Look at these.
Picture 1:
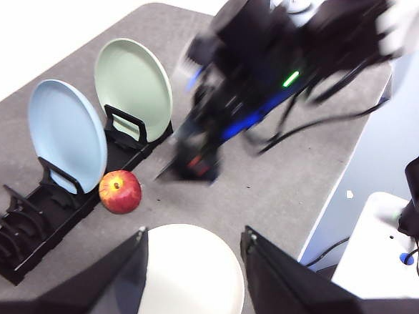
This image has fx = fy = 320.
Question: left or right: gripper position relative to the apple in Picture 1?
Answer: Right

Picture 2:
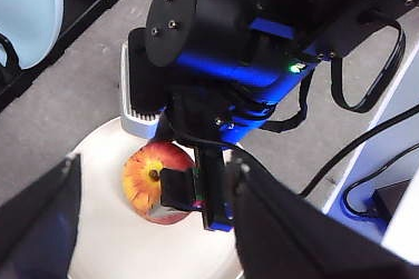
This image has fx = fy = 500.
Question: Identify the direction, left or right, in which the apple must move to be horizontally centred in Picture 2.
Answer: Right

